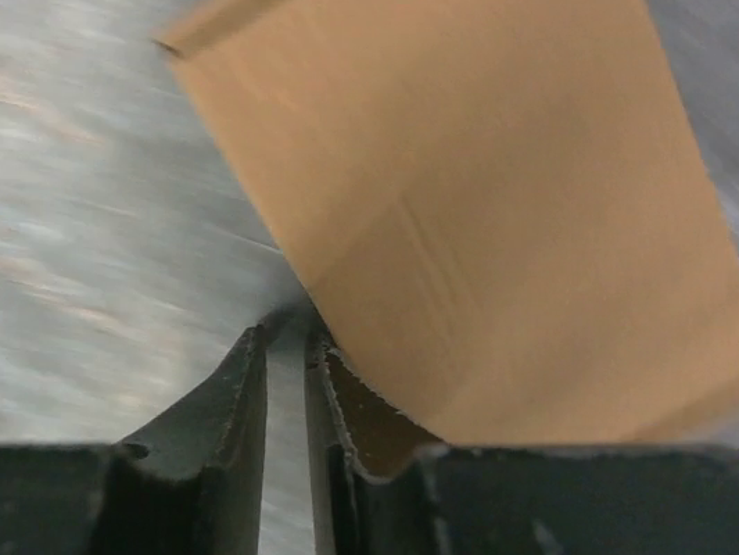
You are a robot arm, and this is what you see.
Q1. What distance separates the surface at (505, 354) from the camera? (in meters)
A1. 0.142

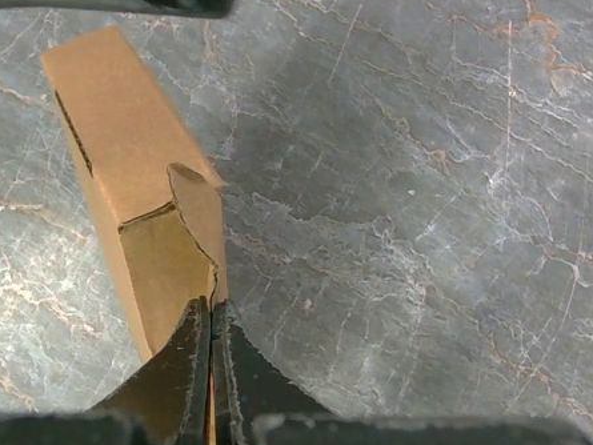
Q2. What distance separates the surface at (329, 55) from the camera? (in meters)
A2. 0.294

